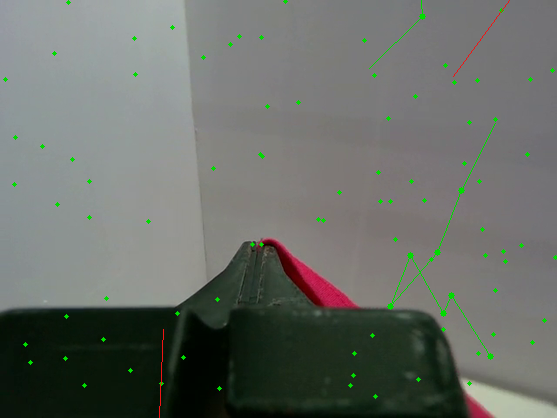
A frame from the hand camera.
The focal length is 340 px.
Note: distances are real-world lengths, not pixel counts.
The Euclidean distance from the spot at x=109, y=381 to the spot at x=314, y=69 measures 65.2 centimetres.
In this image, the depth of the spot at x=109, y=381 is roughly 3.1 centimetres.
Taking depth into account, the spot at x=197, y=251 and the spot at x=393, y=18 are 64.9 centimetres apart.
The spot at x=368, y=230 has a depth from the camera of 71.5 centimetres.
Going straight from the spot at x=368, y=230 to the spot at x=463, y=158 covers 22.2 centimetres.
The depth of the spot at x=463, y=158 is 59.6 centimetres.
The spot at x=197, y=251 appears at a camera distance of 86.8 centimetres.
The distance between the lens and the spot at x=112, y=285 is 59.4 centimetres.
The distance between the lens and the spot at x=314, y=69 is 61.5 centimetres.
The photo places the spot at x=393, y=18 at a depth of 54.1 centimetres.
